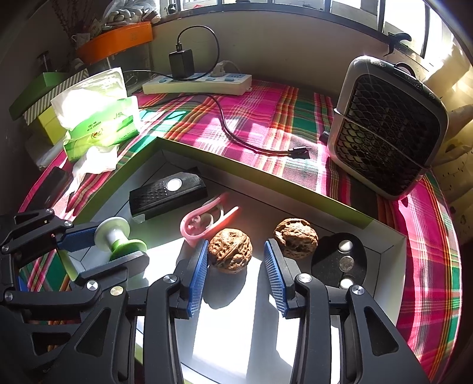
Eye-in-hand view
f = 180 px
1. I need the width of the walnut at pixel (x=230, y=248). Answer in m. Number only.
0.027
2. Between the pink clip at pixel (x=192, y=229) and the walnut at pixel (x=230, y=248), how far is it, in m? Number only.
0.033
